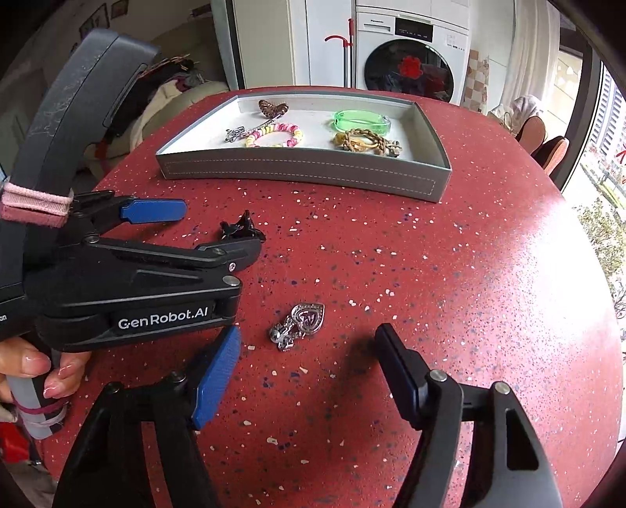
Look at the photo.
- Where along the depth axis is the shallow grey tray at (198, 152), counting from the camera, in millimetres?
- About 193 mm
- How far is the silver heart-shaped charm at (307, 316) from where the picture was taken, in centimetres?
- About 12.8 cm
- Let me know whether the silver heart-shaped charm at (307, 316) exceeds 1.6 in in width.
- No
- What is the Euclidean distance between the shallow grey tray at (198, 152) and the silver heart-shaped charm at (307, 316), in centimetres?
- About 18.1 cm
